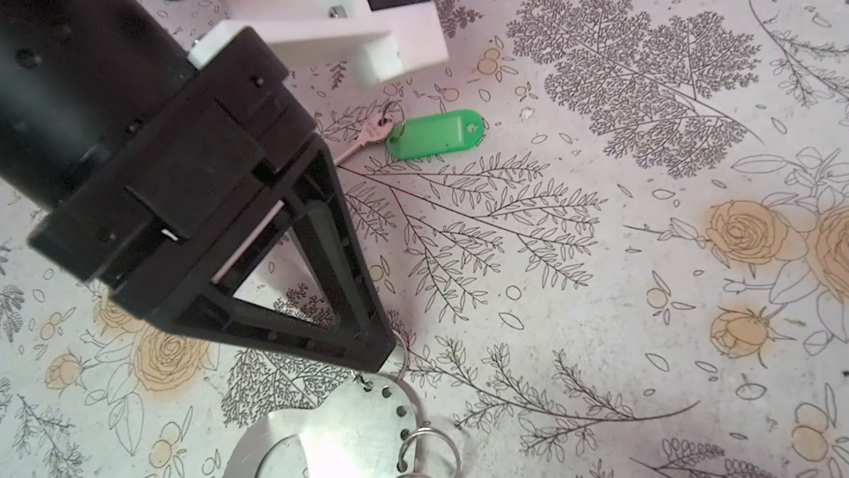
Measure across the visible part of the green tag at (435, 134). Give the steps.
Actual size ≈ 4.9 cm
Opposite edges: (386, 144), (484, 126)
Apparent size = √((484 − 386)² + (144 − 126)²) = 100 px
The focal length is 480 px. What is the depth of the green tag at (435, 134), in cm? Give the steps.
Distance = focal length × actual size ÷ apparent size = 480 × 4.9 ÷ 100 = 23.5 cm
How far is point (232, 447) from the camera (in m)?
0.196
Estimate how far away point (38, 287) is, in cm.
25.1
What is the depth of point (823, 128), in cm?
19.9
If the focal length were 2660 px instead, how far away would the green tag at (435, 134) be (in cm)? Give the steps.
Distance = focal length × actual size ÷ apparent size = 2660 × 4.9 ÷ 100 = 130.3 cm
